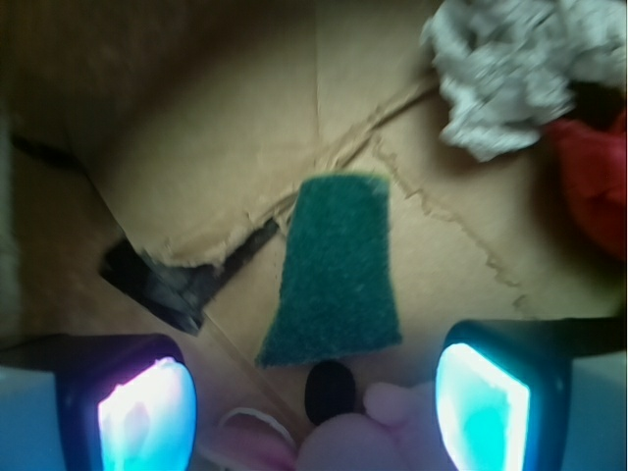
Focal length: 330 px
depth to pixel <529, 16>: 2.9 inches
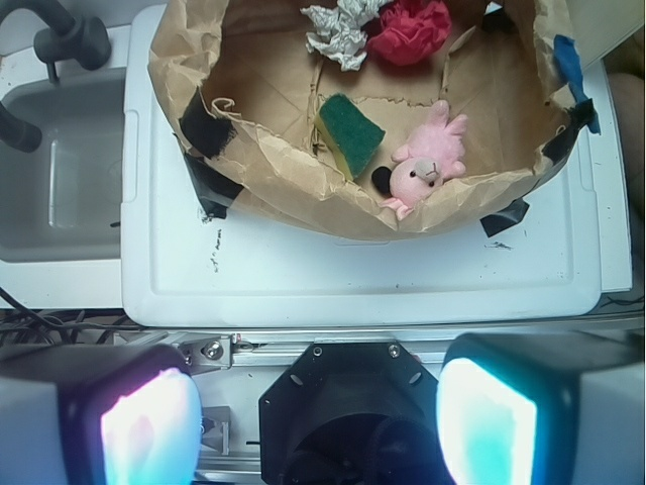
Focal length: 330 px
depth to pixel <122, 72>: 12.2 inches
